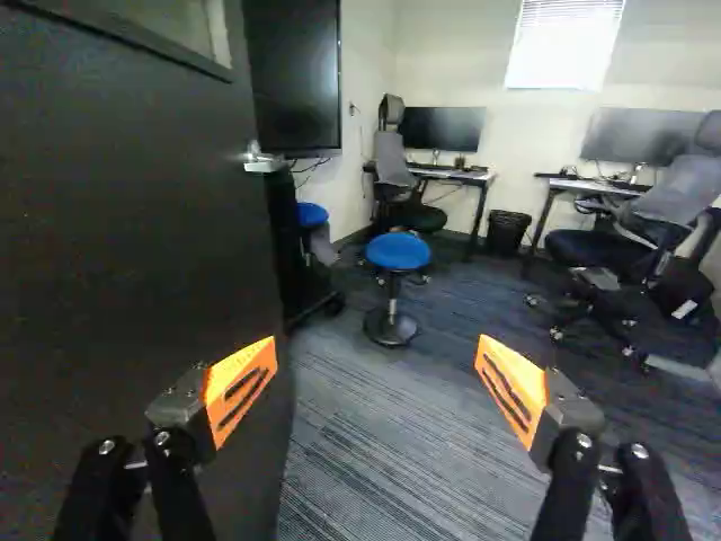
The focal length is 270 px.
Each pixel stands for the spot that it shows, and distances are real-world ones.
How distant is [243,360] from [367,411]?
111.0cm

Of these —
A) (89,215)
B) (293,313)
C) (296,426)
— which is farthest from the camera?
(293,313)

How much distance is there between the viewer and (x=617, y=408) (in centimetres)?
117.9

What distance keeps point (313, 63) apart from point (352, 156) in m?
1.221

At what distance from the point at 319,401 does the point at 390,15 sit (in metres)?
3.205

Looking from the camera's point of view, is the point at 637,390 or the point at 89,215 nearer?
the point at 89,215

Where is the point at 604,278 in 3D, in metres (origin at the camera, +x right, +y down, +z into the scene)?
(1.289, -0.022, 1.459)

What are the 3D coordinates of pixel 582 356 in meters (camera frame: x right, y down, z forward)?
(1.171, 0.406, 1.462)

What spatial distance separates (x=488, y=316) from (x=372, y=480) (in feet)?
4.064

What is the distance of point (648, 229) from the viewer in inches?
54.27

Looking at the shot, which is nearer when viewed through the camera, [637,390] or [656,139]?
[637,390]

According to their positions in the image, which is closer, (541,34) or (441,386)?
(441,386)

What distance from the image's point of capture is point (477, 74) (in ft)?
7.773

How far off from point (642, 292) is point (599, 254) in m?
1.265

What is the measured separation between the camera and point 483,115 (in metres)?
2.325

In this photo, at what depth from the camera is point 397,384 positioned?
1268mm

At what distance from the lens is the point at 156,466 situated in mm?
93

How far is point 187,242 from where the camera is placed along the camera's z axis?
400 millimetres

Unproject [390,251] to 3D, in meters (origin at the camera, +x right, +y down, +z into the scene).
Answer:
(0.096, -0.148, 1.285)

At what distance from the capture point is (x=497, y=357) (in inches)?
6.07

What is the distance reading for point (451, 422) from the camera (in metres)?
1.112

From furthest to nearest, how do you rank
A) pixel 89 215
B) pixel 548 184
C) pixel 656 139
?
1. pixel 548 184
2. pixel 656 139
3. pixel 89 215

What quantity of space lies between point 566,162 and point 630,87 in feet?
2.018
